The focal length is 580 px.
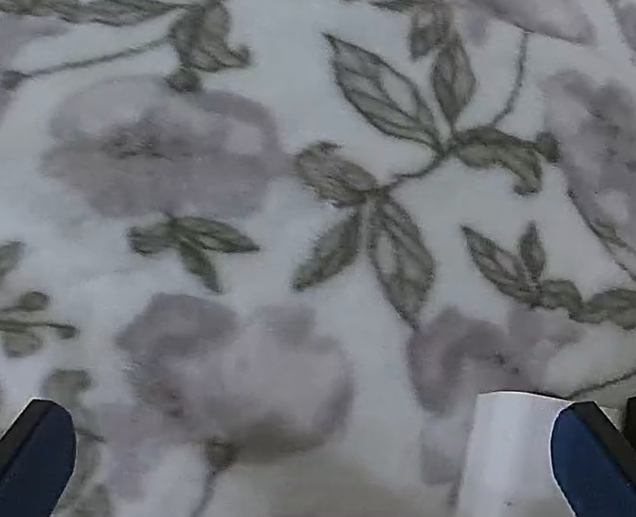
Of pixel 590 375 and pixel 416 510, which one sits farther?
pixel 590 375

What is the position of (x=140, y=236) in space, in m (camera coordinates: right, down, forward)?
(-0.050, -0.006, 0.158)

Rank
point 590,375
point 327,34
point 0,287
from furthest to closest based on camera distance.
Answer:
point 327,34
point 590,375
point 0,287

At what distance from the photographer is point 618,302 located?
179 millimetres

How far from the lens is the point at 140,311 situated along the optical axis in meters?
0.152

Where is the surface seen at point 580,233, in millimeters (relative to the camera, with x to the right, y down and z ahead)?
(90, -8, 184)

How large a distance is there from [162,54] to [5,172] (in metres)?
0.064

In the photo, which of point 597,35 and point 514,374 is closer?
point 514,374

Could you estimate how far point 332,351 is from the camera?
158 millimetres

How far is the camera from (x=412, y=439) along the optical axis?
0.154m

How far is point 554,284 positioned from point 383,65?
0.093 m

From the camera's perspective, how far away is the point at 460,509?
14.2 centimetres

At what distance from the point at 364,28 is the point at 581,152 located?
0.091 meters

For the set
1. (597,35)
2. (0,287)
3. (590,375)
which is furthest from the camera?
(597,35)

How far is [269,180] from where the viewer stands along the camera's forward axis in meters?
0.170

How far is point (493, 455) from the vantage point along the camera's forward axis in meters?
0.137

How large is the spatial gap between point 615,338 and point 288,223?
11.5 centimetres

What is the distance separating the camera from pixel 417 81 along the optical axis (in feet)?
0.626

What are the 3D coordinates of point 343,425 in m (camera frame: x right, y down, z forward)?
(0.007, 0.045, 0.153)

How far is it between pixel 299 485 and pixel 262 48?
0.450ft

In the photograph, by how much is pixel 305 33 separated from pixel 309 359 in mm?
110

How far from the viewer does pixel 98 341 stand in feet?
0.483
